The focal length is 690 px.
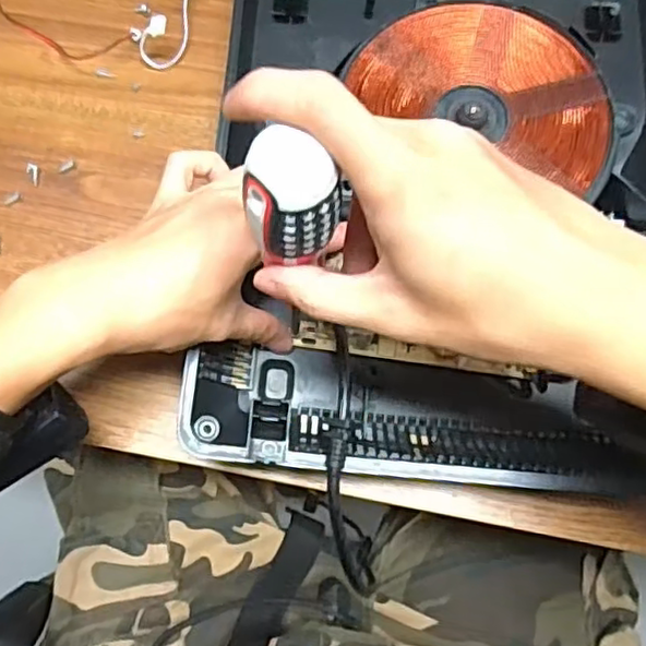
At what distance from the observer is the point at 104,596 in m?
0.532

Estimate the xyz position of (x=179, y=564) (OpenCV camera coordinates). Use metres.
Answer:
(-0.111, 0.185, 0.539)

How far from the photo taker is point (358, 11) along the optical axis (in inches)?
17.79

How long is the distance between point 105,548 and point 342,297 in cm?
37.4

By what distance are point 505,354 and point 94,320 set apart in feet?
0.570

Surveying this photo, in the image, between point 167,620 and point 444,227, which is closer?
point 444,227

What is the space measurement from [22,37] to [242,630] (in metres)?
0.476

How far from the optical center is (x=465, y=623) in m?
0.575

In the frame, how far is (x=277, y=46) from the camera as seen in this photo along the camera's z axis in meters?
0.442

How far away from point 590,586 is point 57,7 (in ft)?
2.003

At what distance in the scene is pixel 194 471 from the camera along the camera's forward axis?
565mm

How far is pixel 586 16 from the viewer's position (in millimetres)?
459

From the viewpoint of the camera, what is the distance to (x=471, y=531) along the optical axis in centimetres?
60.1

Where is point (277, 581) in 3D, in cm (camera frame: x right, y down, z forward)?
(-3.8, 21.0, 58.1)

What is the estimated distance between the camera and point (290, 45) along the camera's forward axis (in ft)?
1.457

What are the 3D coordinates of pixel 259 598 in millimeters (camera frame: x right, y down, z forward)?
(-52, 220, 571)

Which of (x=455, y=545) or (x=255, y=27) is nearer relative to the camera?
(x=255, y=27)

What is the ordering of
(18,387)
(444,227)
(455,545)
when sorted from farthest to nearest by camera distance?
(455,545) → (18,387) → (444,227)

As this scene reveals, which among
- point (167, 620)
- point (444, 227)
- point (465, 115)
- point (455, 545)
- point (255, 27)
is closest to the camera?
point (444, 227)

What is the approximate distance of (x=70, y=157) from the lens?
445 millimetres

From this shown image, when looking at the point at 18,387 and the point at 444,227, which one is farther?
the point at 18,387

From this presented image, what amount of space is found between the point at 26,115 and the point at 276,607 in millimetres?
421
